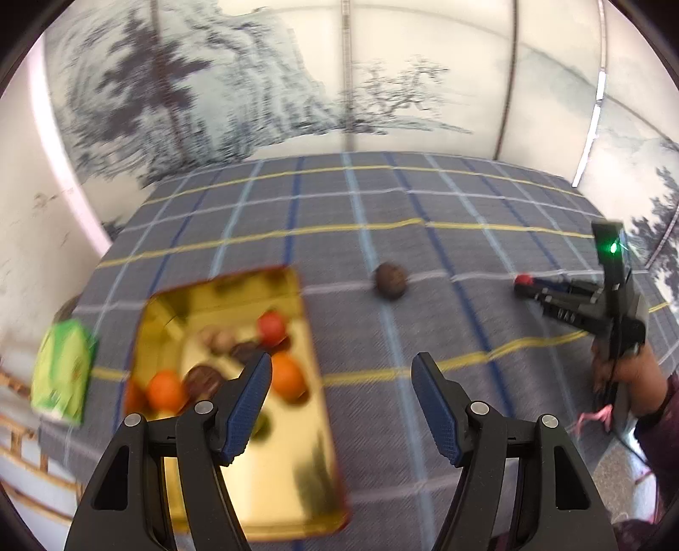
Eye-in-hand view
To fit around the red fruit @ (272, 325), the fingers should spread 27 mm.
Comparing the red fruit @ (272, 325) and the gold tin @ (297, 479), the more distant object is the red fruit.
